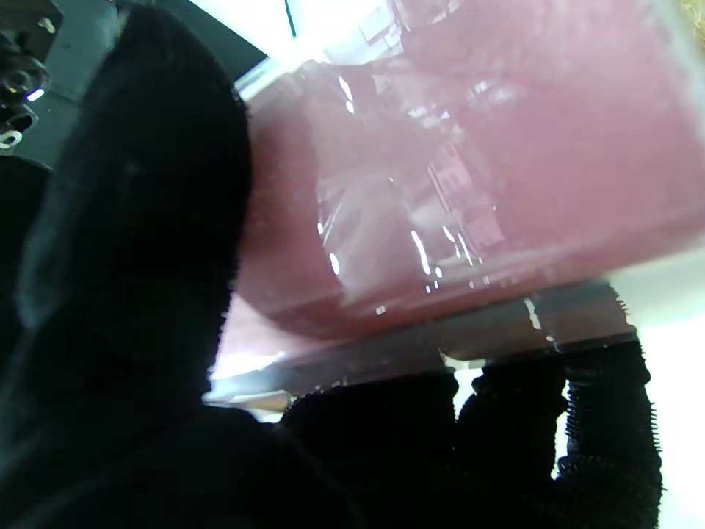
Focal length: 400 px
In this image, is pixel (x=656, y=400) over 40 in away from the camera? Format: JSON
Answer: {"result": false}
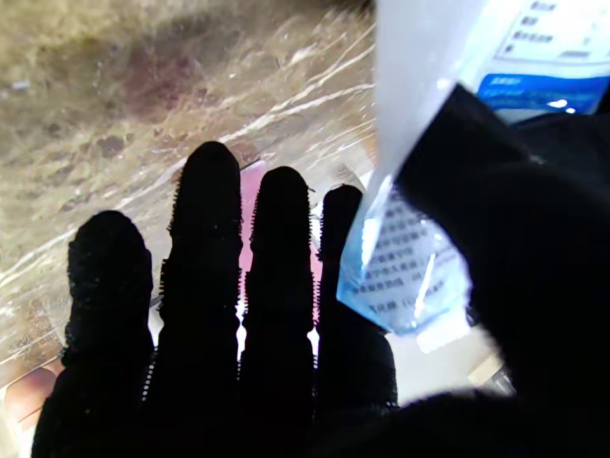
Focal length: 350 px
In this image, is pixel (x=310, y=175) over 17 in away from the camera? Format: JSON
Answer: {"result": false}
